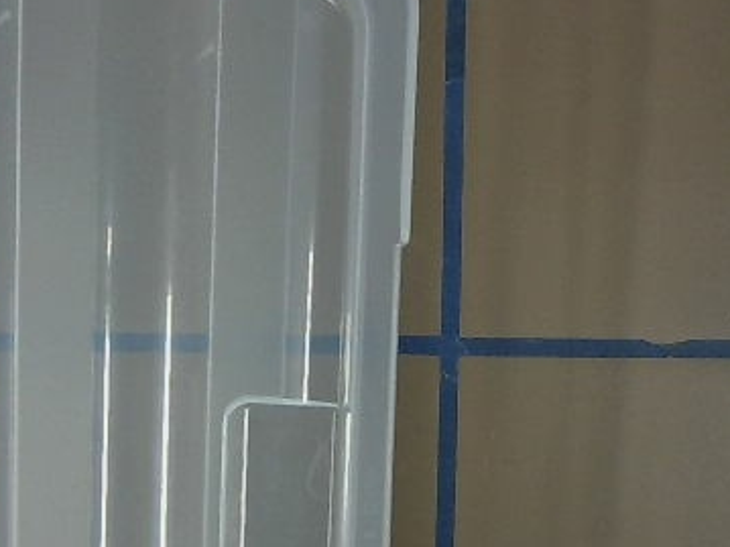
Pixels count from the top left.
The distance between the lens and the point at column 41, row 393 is 0.48 m.
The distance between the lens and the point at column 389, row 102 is 0.29 m.
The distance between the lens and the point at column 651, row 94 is 0.49 m.
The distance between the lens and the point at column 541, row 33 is 0.48 m.
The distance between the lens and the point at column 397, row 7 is 0.29 m.
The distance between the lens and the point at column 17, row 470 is 0.49 m.
